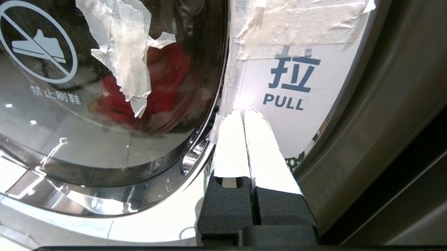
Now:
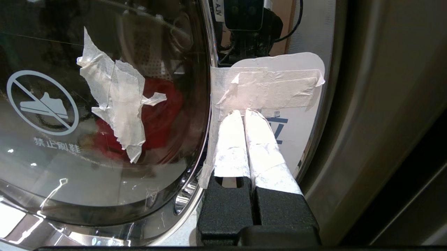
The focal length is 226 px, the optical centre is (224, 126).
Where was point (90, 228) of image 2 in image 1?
[91, 188]
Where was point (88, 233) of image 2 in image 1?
[89, 193]
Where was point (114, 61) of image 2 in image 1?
out of view
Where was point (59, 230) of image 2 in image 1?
[58, 188]
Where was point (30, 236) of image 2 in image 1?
[30, 192]
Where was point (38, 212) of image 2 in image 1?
[38, 168]
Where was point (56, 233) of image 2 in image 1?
[57, 190]
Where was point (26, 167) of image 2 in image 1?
[23, 123]
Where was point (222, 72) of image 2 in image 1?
out of view
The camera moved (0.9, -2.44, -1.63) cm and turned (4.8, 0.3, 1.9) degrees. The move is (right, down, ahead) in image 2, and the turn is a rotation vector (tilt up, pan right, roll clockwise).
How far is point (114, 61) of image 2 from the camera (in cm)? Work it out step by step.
Same point in image 1: out of view, so can't triangulate
Depth ≈ 16.9 cm
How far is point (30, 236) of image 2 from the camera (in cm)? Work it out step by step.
Same point in image 1: (30, 192)
Lens distortion: small
Corrected for the turn = (30, 192) rotated by (-4.8, -0.3, -1.9) degrees = (25, 220)
Parallax in y = 220 - 236 = -16 px
Pixels from centre = 220 - 126 = 94 px
Depth = (focal length · move down - pixels from centre · move ahead) / parallax = (226 · (-2.44) - 94 · (-1.63)) / (-16) = (-551.44 - (-153.22)) / (-16) = -398.22 / (-16) = 24.9 cm
